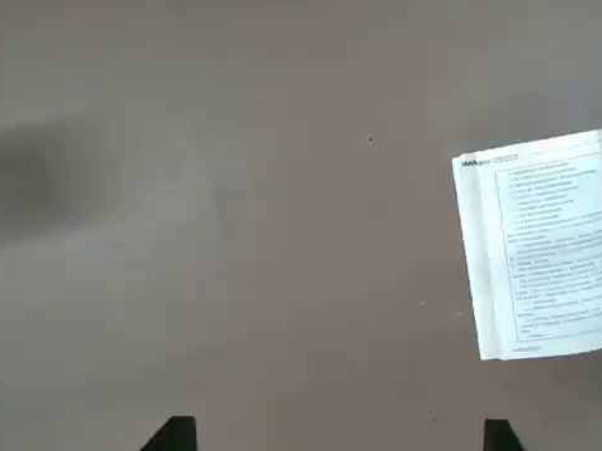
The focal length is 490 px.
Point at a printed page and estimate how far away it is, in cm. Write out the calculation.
Location: (533, 197)
Edge pixels: (524, 143), (555, 354)
Size in the image = √((555 − 524)² + (354 − 143)²) = 213 px
Actual size ≈ 23.5 cm
Distance from the camera = focal length × actual size ÷ size in the image = 490 × 23.5 ÷ 213 = 54.1 cm
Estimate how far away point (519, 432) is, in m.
0.597
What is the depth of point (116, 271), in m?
0.549
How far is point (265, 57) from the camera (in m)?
0.517
